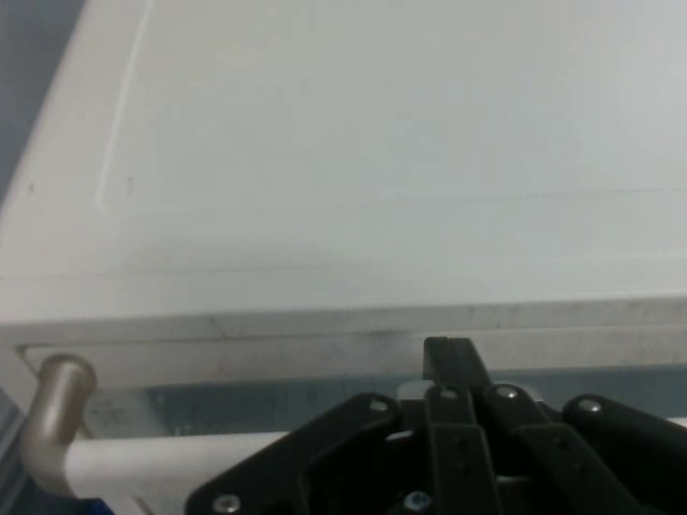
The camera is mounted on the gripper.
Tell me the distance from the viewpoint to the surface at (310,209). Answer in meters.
0.273 m or so.
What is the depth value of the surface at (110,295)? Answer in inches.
I'd estimate 9.8 in.
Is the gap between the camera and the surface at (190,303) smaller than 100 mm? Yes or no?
no
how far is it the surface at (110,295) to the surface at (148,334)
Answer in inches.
They're about 0.8 in apart.
